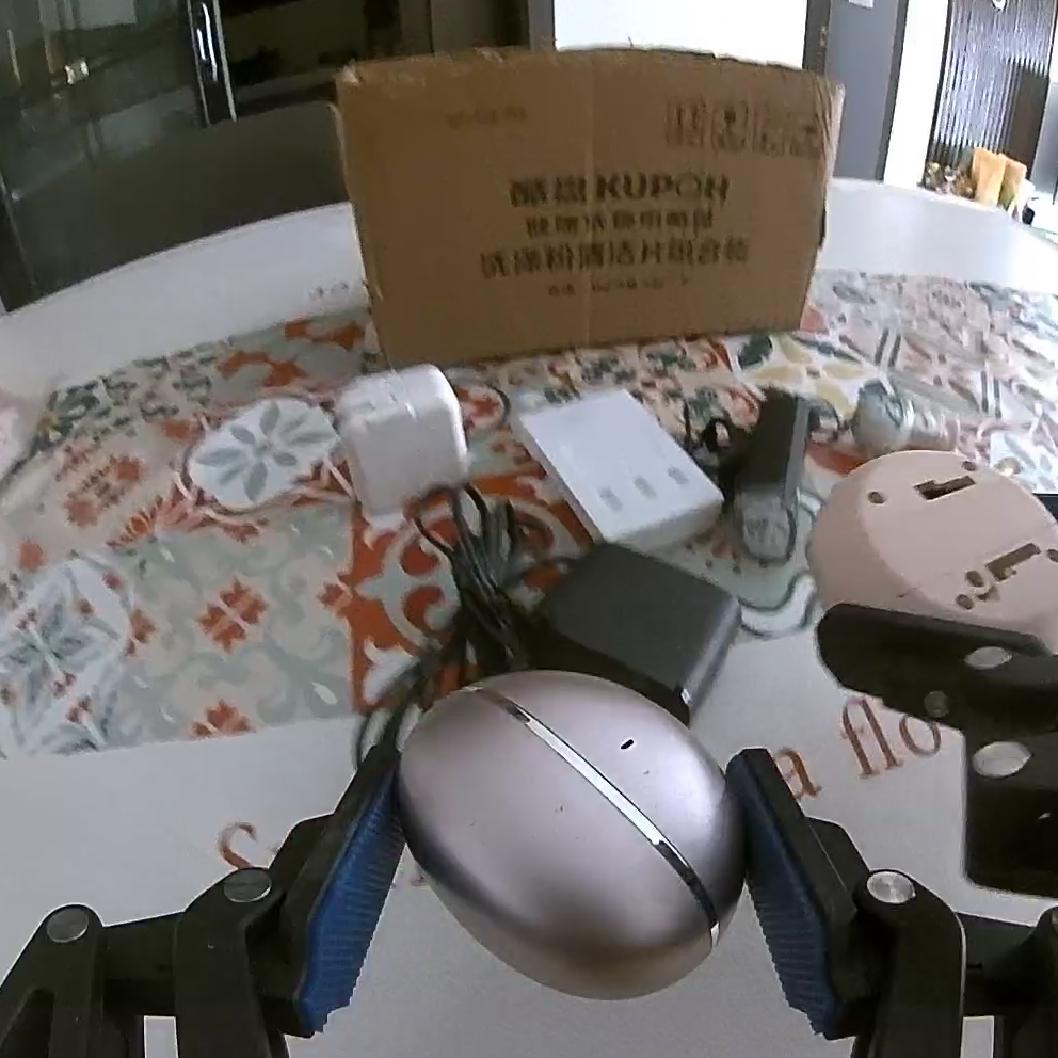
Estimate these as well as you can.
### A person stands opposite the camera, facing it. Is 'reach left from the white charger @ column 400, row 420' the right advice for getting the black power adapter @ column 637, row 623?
yes

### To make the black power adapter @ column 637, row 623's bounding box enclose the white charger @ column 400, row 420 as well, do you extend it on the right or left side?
left

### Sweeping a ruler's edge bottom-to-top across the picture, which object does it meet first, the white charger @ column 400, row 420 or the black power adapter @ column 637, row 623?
the black power adapter

